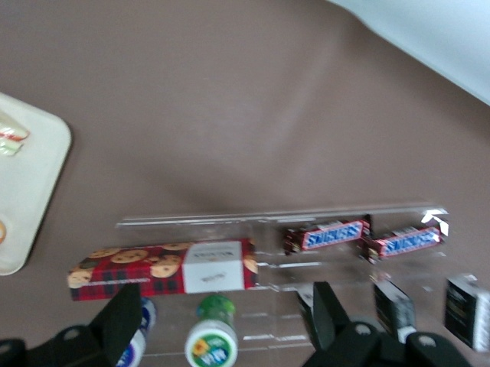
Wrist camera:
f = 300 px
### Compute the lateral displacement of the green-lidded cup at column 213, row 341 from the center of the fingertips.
1.1 inches left.

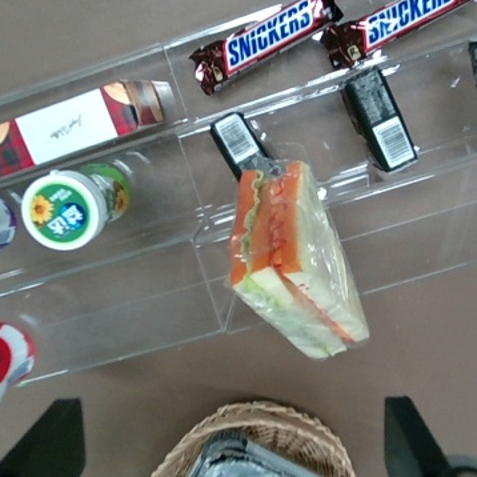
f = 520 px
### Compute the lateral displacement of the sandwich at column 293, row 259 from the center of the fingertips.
0.8 inches right.

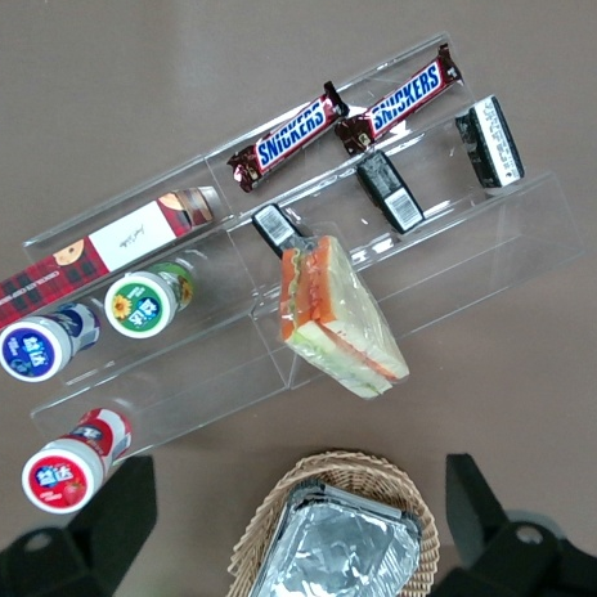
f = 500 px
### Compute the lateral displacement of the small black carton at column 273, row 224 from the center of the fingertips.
1.8 inches left.

